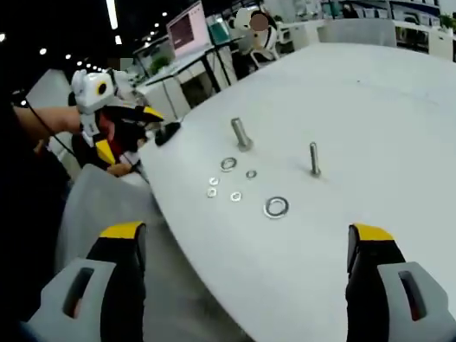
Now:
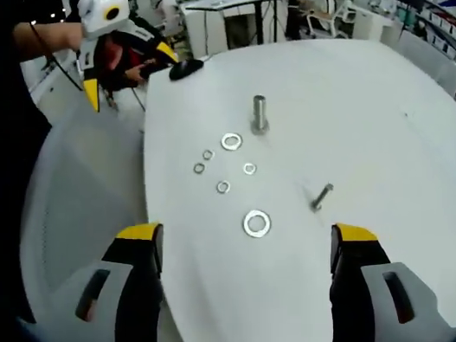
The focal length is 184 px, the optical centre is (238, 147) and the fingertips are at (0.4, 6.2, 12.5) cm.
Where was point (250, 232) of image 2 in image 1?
[274, 215]
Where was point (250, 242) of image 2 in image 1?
[277, 223]
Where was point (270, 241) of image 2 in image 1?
[294, 216]
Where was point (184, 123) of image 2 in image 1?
[184, 169]
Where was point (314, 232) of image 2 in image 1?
[325, 194]
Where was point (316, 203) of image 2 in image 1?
[313, 169]
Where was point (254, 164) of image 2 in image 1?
[253, 170]
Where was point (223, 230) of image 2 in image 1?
[252, 225]
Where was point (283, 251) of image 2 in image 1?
[308, 217]
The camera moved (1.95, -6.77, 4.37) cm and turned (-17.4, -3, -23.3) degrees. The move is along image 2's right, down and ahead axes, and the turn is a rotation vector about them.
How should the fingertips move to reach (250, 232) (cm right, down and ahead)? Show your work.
Same point in image 1: (274, 215)
Lens distortion: small
With the camera's turn undone = (274, 215) rotated by (17.4, 3, 23.3) degrees = (264, 168)
Disparity in y = 168 - 232 = -64 px
Pixels from centre = 168 - 147 = 21 px
Depth = (focal length · move down - pixels from centre · move ahead) / disparity = (184 · (-6.77) - 21 · 4.37) / (-64) = (-1245.68 - 91.77) / (-64) = -1337.45 / (-64) = 20.9 cm
Right of the camera ≈ 1.6 cm
Down from the camera ≈ 10.4 cm
Offset = (right, down, depth) - fingertips = (1.6, 10.4, 20.9) - (0.4, 6.2, 12.5) = (1.2, 4.2, 8.4) cm
Between the fingers? no
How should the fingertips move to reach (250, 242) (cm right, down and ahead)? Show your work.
Same point in image 1: (277, 223)
Lens distortion: significant, but it mostly cancels in the depth
With the camera's turn undone = (277, 223) rotated by (17.4, 3, 23.3) degrees = (263, 175)
Disparity in y = 175 - 242 = -67 px
Pixels from centre = 175 - 147 = 28 px
Depth = (focal length · move down - pixels from centre · move ahead) / disparity = (184 · (-6.77) - 28 · 4.37) / (-67) = (-1245.68 - 122.36) / (-67) = -1368.04 / (-67) = 20.4 cm
Right of the camera ≈ 1.5 cm
Down from the camera ≈ 11.8 cm
Offset = (right, down, depth) - fingertips = (1.5, 11.8, 20.4) - (0.4, 6.2, 12.5) = (1.1, 5.6, 7.9) cm
Between the fingers? no
